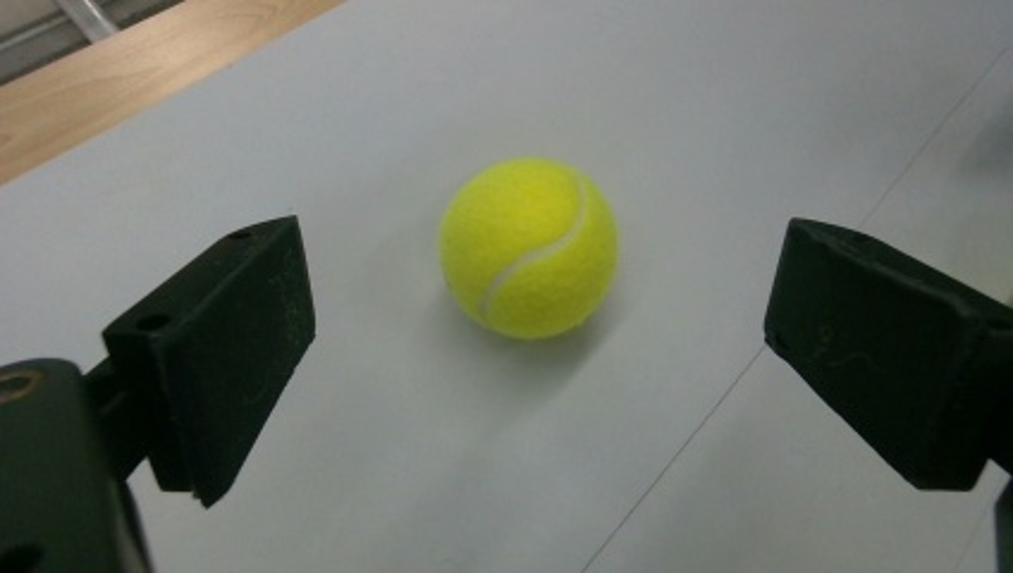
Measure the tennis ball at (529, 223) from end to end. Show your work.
Actual size: about 6.2 cm
Endpoints: (529, 158), (529, 337)
Size in the image = 337 - 158 = 179 px
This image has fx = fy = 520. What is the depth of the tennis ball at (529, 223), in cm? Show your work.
Distance from the camera = focal length * actual size / size in the image = 520 * 6.2 / 179 = 18.0 cm
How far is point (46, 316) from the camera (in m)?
0.213
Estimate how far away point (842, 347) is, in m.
0.080
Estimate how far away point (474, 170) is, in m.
0.253
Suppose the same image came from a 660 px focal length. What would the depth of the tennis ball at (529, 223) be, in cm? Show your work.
Distance from the camera = focal length * actual size / size in the image = 660 * 6.2 / 179 = 22.9 cm
